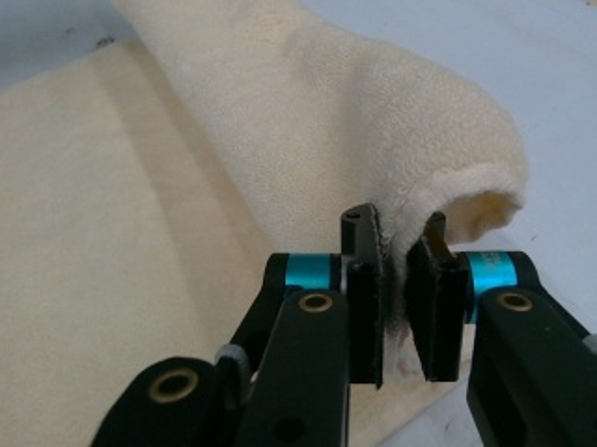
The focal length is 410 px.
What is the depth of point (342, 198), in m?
0.151
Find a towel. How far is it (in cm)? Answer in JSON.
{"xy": [342, 125], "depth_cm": 15.8}
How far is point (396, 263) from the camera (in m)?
0.096
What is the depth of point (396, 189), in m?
0.103
